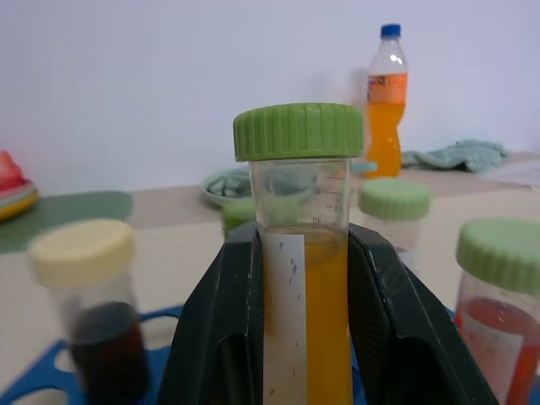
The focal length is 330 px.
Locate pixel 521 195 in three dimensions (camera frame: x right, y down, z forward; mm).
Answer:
(369, -12, 484)

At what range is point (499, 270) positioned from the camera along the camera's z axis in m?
0.104

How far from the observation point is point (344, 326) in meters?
0.086

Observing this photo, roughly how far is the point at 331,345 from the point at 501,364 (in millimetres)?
75

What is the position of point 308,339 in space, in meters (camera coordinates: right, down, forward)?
(0.010, 0.034, 0.083)

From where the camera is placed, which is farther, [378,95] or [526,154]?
[526,154]

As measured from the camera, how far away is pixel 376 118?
55.4 cm

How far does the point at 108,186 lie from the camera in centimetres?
57.4

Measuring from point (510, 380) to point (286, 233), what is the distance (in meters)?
0.103

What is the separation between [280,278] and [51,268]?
0.271 ft

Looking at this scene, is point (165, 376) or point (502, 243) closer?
point (165, 376)

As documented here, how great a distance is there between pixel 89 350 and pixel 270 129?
11.4 cm

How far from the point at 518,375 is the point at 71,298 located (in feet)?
0.525

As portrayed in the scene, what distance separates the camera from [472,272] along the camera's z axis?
4.44 inches

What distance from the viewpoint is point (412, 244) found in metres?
0.165

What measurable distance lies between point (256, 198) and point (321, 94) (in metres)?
0.551

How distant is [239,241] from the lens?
8.0cm

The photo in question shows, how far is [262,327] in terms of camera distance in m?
0.078

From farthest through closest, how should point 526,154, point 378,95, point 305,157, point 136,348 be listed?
point 526,154, point 378,95, point 136,348, point 305,157

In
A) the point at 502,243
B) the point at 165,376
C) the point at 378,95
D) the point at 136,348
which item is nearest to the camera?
the point at 165,376

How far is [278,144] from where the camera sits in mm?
75

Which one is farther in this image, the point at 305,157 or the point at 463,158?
the point at 463,158

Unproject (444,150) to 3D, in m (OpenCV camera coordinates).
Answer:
(0.343, -0.104, 0.652)
